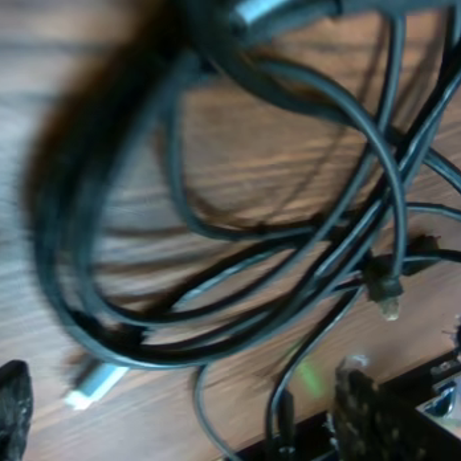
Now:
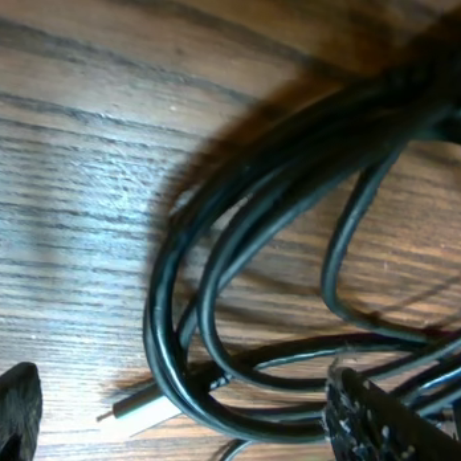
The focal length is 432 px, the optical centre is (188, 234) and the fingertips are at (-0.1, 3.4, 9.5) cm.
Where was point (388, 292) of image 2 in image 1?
[262, 203]
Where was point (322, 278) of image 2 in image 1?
[185, 220]
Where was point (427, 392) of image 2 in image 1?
[325, 273]
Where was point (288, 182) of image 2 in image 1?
[101, 164]
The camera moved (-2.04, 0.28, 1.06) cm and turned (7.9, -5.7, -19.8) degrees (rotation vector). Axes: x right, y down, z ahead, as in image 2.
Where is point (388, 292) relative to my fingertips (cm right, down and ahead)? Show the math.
Match in image 1: (262, 203)
Lens distortion: small
Without the rotation = (262, 203) rotated by (-7.9, 5.7, 19.8) degrees = (303, 297)
Disparity in x = 303 − 388 = -85 px
Pixels from centre = 303 − 188 = 115 px
Depth = (focal length × move right − pixels from centre × move ahead) ÷ disparity = (432 × (-2.04) − 115 × 1.06) ÷ (-85) = (-881.28 − 121.9) ÷ (-85) = -1003.18 ÷ (-85) = 11.8 cm
Right of the camera = (x − centre x) × depth ÷ focal length = (388 − 188) × 11.8 ÷ 432 = 5.5 cm
Down from the camera = (y − centre y) × depth ÷ focal length = (292 − 234) × 11.8 ÷ 432 = 1.6 cm
Offset = (right, down, depth) − fingertips = (5.5, 1.6, 11.8) − (-0.1, 3.4, 9.5) = (5.6, -1.8, 2.3) cm
Would closing now pinch that exact spot? no
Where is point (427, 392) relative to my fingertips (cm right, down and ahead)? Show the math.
Match in image 1: (325, 273)
Lens distortion: small
Without the rotation = (325, 273) rotated by (-7.9, 5.7, 19.8) degrees = (344, 391)
Disparity in x = 344 − 427 = -83 px
Pixels from centre = 344 − 188 = 156 px
Depth = (focal length × move right − pixels from centre × move ahead) ÷ disparity = (432 × (-2.04) − 156 × 1.06) ÷ (-83) = (-881.28 − 165.36) ÷ (-83) = -1046.64 ÷ (-83) = 12.6 cm
Right of the camera = (x − centre x) × depth ÷ focal length = (427 − 188) × 12.6 ÷ 432 = 7.0 cm
Down from the camera = (y − centre y) × depth ÷ focal length = (392 − 234) × 12.6 ÷ 432 = 4.6 cm
Offset = (right, down, depth) − fingertips = (7.0, 4.6, 12.6) − (-0.1, 3.4, 9.5) = (7.1, 1.2, 3.1) cm
Would closing now pinch that exact spot? no
